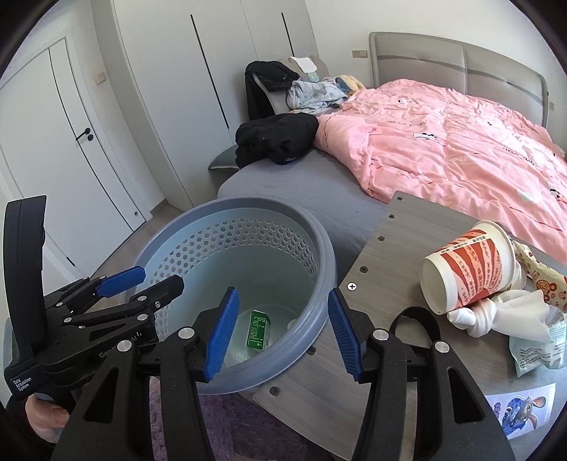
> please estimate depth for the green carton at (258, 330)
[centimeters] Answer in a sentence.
The picture puts the green carton at (258, 330) at a depth of 38.6 cm.
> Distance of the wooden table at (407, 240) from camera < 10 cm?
Nope
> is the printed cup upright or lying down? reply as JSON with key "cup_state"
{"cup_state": "lying down"}
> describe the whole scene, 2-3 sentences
A black gripper with blue parts is in front of a grey-blue perforated basket that holds a small green and white carton. To the right, a greyish table holds a red-and-white cup, a black ring, some crumpled white items and a cartoon-printed sheet. Behind is a bedroom with a pink-covered bed, a pile of clothes, pale cabinets and a white door.
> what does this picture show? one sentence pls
A black and blue gripper in a bedroom, facing a grey-blue basket next to a table with a cup and other small items on it.
